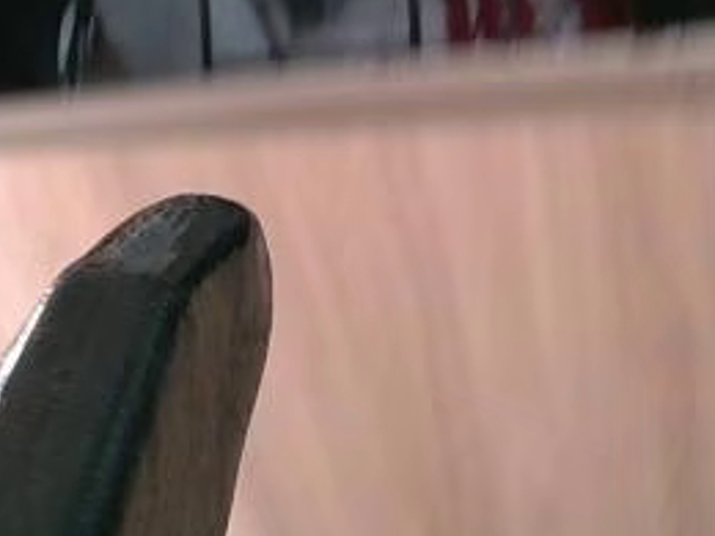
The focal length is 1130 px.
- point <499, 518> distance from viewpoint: 22.3 inches
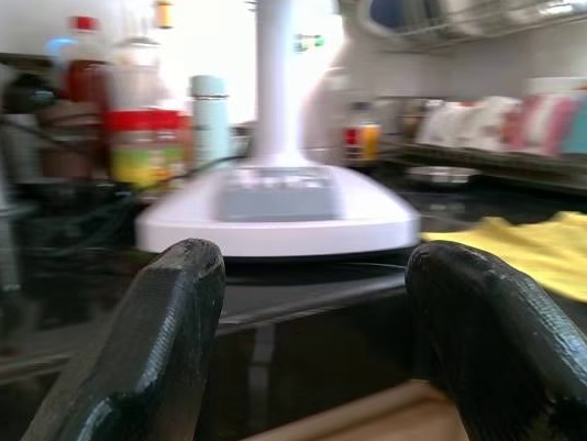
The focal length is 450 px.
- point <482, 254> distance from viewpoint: 3.2 inches
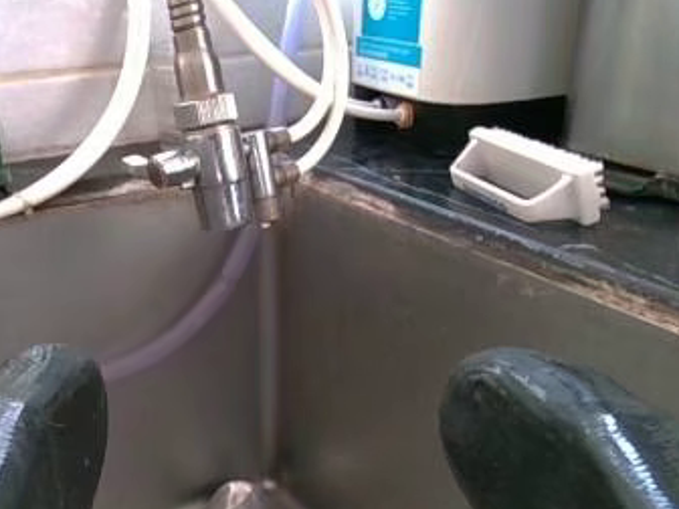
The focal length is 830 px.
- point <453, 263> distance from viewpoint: 14.0 inches
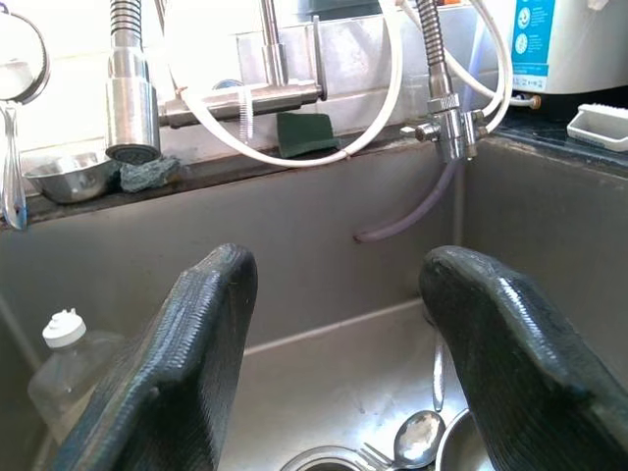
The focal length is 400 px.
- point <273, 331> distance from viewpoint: 18.5 inches
